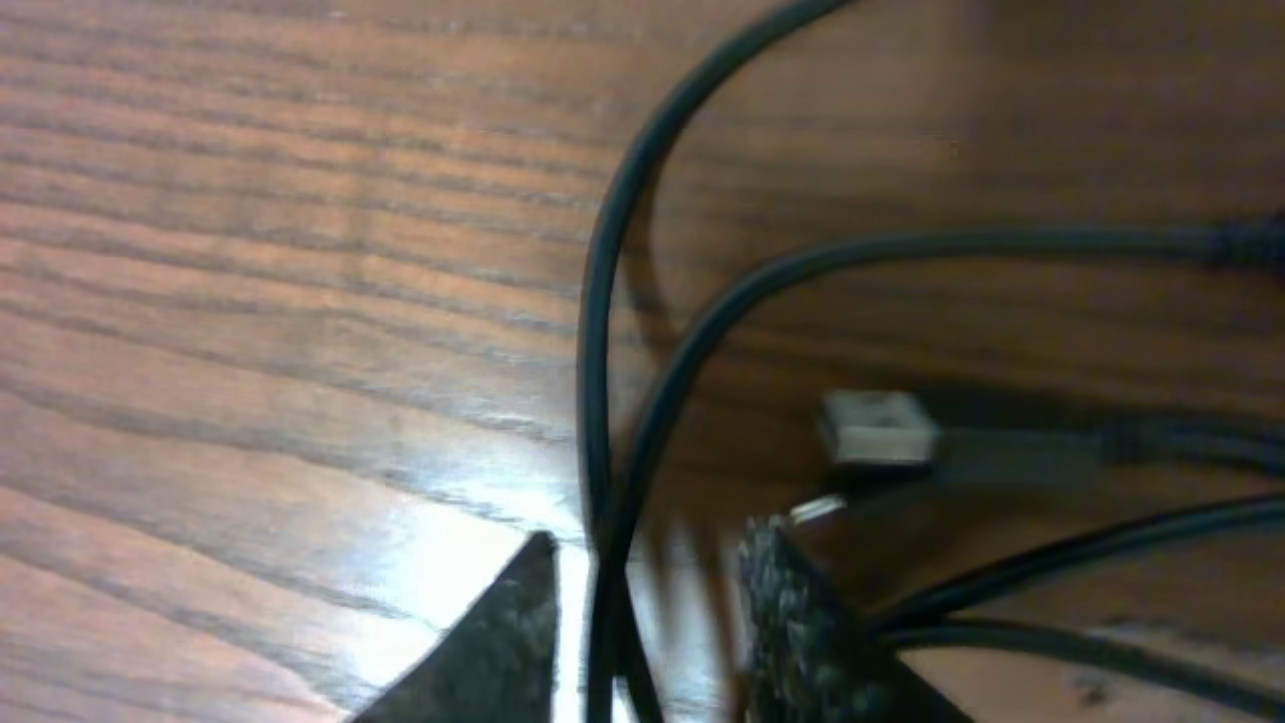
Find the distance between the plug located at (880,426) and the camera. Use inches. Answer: Roughly 4 in
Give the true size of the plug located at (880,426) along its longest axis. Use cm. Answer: Roughly 4 cm
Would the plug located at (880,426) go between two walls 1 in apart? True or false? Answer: True
